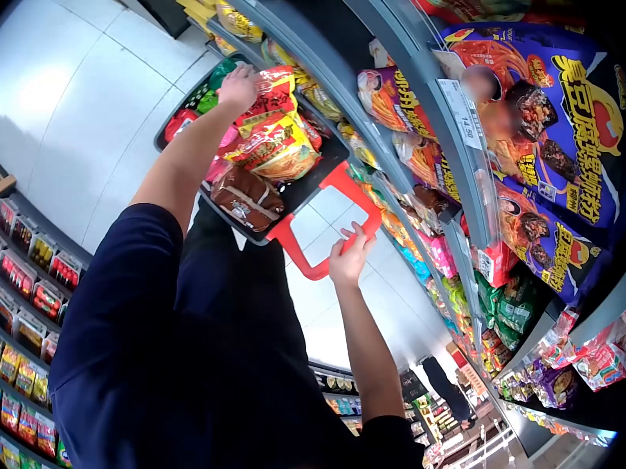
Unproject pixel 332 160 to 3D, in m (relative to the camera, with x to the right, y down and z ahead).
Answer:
(0.060, -0.218, 0.680)

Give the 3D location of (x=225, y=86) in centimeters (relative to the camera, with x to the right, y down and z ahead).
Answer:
(-18.4, -32.5, 42.4)

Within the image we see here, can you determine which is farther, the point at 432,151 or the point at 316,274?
the point at 316,274

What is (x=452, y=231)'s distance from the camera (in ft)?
1.779

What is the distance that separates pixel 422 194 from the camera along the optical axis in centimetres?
60.9

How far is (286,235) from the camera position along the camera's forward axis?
64.3 centimetres

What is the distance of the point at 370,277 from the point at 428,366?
2.995m

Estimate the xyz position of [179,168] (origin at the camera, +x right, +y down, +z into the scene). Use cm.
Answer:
(-15.3, -7.8, 23.9)

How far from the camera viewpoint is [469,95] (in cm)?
18.5

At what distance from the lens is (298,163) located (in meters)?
0.650

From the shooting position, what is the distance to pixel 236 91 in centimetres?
41.3

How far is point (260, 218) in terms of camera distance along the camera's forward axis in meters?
0.652

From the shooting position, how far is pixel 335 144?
66.2 centimetres

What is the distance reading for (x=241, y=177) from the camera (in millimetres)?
584

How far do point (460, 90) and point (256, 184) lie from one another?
1.736 ft

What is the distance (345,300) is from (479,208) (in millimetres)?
308

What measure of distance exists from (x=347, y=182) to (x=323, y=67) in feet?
0.943

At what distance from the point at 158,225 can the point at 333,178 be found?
1.680 ft

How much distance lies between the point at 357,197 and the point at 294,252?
200 mm
